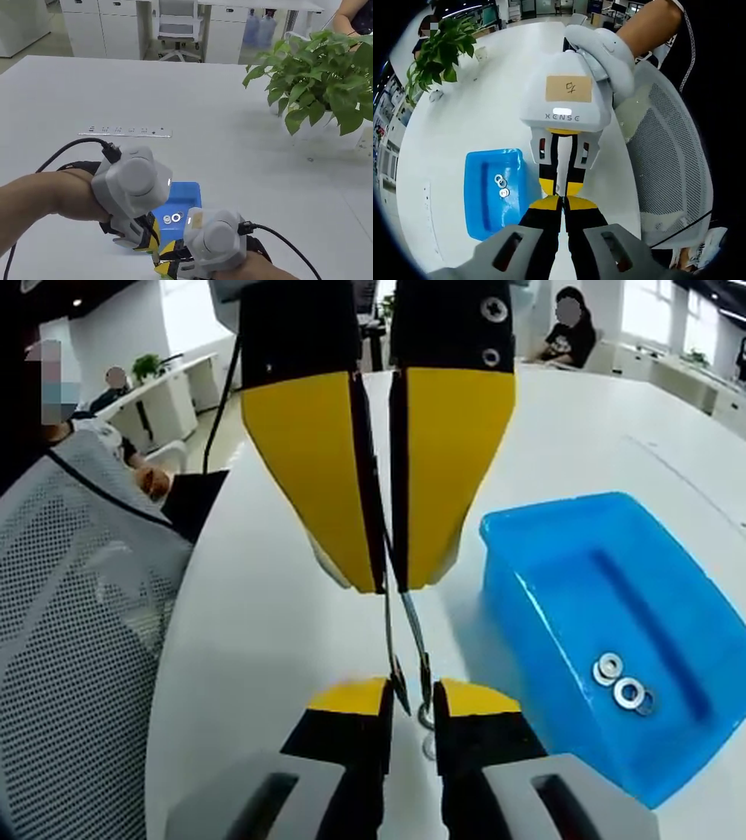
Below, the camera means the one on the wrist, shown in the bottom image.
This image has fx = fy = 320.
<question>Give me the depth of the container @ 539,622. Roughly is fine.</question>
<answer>The camera is 12 centimetres from the container @ 539,622.</answer>
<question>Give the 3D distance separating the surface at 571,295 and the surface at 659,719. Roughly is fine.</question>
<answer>Around 237 centimetres, point to point.</answer>
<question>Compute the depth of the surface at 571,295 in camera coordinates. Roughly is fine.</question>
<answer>124 centimetres or so.</answer>
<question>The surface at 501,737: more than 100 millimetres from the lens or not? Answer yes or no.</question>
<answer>no</answer>
